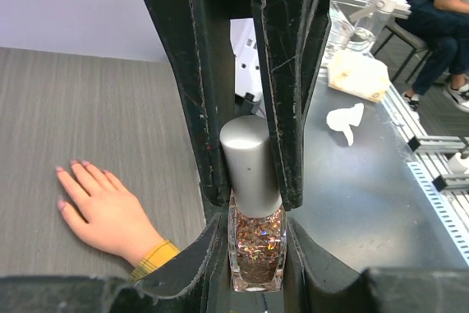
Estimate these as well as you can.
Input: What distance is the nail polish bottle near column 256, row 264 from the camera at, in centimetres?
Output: 11.1
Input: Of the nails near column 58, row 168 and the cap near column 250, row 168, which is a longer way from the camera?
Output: nails
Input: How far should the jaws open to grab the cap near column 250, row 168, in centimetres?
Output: 1.3
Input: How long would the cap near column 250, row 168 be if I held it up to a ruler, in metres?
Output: 0.031
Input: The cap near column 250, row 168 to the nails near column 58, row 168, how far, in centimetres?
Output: 45.3
